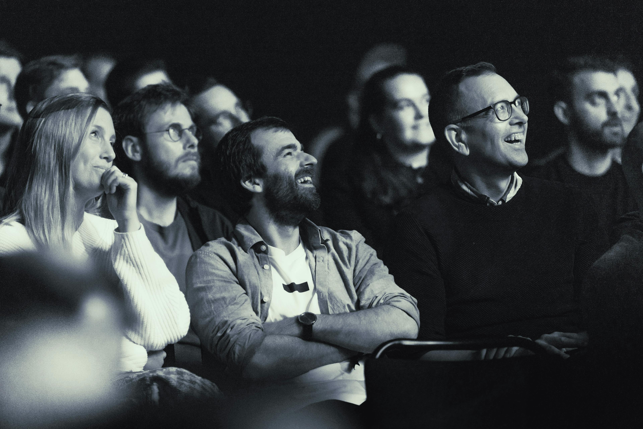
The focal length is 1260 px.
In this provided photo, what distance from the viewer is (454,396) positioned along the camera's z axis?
374 centimetres

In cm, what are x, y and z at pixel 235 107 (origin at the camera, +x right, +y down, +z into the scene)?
(-37, -47, 548)

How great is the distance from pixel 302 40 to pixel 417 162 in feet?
2.44

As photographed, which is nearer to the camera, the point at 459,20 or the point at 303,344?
the point at 303,344

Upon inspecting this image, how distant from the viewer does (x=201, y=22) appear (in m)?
5.52

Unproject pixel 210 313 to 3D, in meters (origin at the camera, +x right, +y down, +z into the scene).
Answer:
(-0.40, 0.36, 4.56)

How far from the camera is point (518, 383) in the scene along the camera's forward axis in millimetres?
3654

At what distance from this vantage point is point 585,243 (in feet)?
17.5

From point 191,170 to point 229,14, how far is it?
2.42 feet

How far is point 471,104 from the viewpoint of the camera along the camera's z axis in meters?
5.34

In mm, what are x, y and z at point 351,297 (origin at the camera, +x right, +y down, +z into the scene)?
(116, 319, 4852)

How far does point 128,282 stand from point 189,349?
399 millimetres

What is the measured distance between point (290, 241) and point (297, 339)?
65 centimetres

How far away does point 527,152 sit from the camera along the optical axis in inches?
218

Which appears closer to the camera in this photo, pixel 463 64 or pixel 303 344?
pixel 303 344

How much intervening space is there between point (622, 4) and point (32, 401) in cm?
311

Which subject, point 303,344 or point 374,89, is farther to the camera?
point 374,89

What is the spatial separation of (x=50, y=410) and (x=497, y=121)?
216 cm

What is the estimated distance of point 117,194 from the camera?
4812mm

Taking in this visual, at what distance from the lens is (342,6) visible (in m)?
5.63

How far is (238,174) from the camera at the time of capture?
516cm
